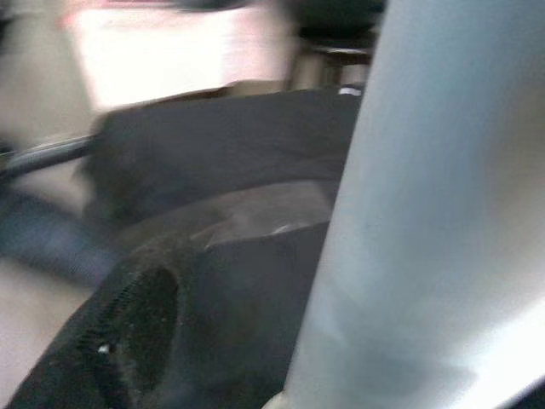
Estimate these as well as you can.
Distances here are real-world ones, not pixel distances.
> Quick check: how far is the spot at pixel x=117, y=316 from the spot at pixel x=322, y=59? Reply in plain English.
The distance of the spot at pixel x=117, y=316 from the spot at pixel x=322, y=59 is about 91.3 cm.
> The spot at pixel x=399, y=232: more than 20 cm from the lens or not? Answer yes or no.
no
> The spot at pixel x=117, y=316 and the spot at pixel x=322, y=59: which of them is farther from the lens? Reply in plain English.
From the camera's viewpoint, the farther of the spot at pixel x=117, y=316 and the spot at pixel x=322, y=59 is the spot at pixel x=322, y=59.
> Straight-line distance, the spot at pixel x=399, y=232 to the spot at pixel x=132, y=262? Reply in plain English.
The straight-line distance between the spot at pixel x=399, y=232 and the spot at pixel x=132, y=262 is 5.5 cm.
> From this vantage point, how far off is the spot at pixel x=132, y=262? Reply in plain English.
The distance between the camera and the spot at pixel x=132, y=262 comes out to 7.4 cm.
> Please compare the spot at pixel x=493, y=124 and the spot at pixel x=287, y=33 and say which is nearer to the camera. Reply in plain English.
Between the spot at pixel x=493, y=124 and the spot at pixel x=287, y=33, the lens is nearest to the spot at pixel x=493, y=124.
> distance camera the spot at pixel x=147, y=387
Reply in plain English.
From the lens, the spot at pixel x=147, y=387 is about 6.8 cm away.
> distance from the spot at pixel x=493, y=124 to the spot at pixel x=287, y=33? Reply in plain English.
The 3D distance between the spot at pixel x=493, y=124 and the spot at pixel x=287, y=33 comes to 94.8 cm.
